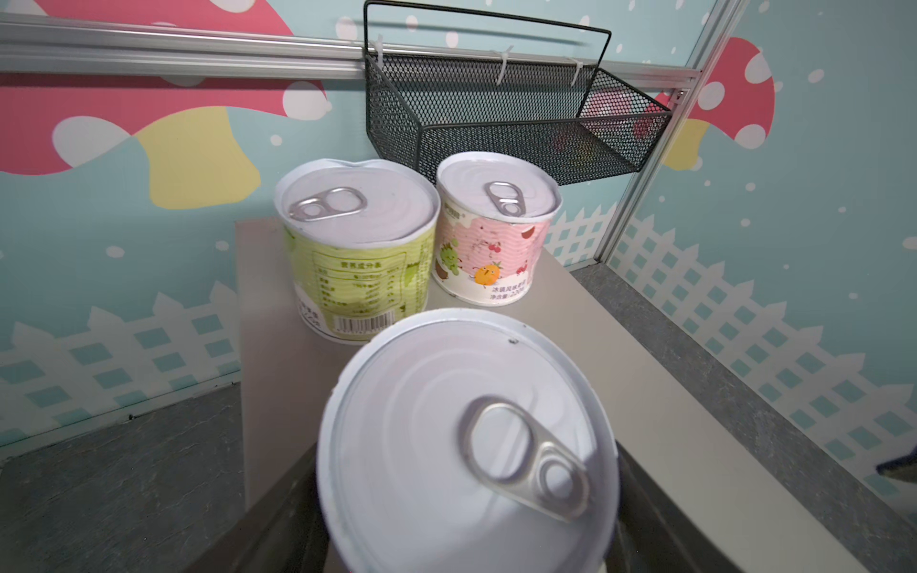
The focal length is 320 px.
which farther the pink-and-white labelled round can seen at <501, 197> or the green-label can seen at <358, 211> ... pink-and-white labelled round can
